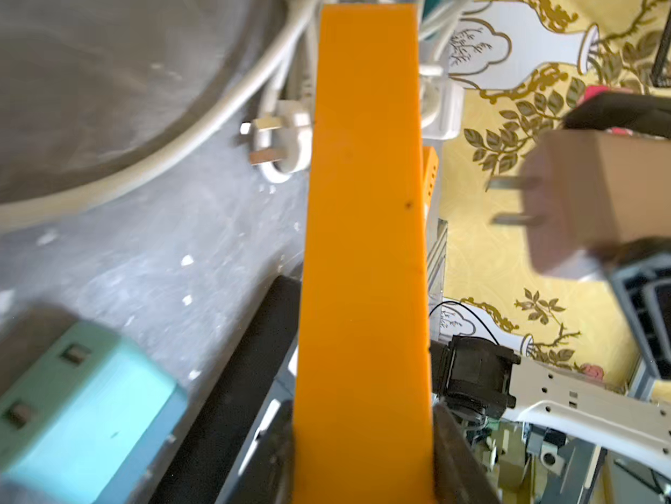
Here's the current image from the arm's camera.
The camera sees the tan plug located at (x=619, y=207) at a depth of 92 mm.
In this image, the depth of the orange strip located at (x=362, y=240) is roughly 86 mm.
The distance between the lens and point (x=267, y=64) is 167 mm.
The z-distance from the camera to point (x=319, y=382) is 79 mm.
Relative to the camera, point (x=558, y=61) is deeper than point (x=286, y=158) by 337 mm.
From the viewpoint of this photo, point (x=508, y=299) is 751 mm away.
The range from the camera to point (x=539, y=346) is 768 mm.
Looking through the camera, point (x=235, y=264) is about 199 mm away.
